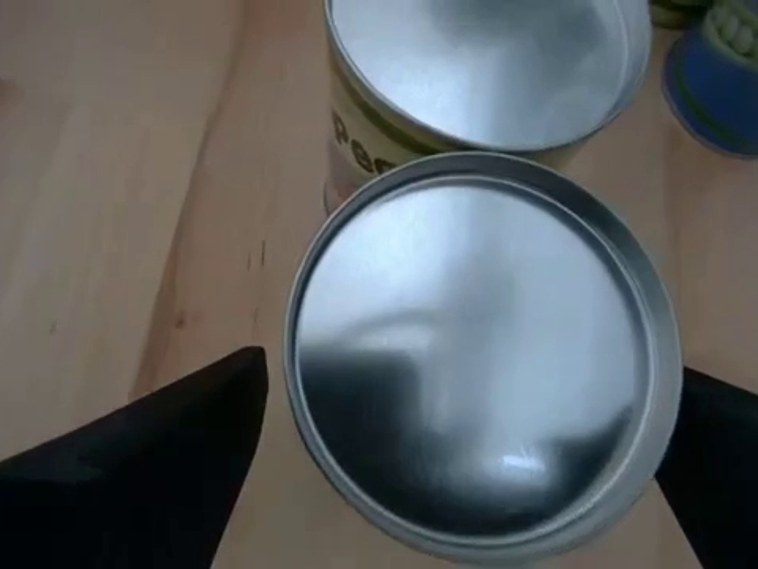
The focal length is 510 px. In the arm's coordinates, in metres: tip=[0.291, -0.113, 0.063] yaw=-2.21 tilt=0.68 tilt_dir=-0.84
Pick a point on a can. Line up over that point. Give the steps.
Can: pixel (466, 73)
Going straight down, the gripper lands at: (456, 378)
Gap right in the picture ≈ -0.003 m
Gap up in the picture ≈ 0.055 m
Picture right, in the arm's axes = (cos(yaw), sin(yaw)) = (cos(-2.21), sin(-2.21)) = (-0.597, -0.803)
Picture up, in the arm's axes = (-sin(yaw), cos(yaw)) = (0.803, -0.597)
Move = gap right × picture right + gap up × picture up = -0.003 × (-0.597, -0.803) + 0.055 × (0.803, -0.597) = (0.046, -0.030) m
New position = tip + move = (0.291, -0.113) + (0.046, -0.030) = (0.337, -0.143) m
Distance to move = √(0.046² + (-0.030)²) = 0.055 m
Lined up to begin with (within 0.02 m)? 0.055 ≥ 0.02, so no
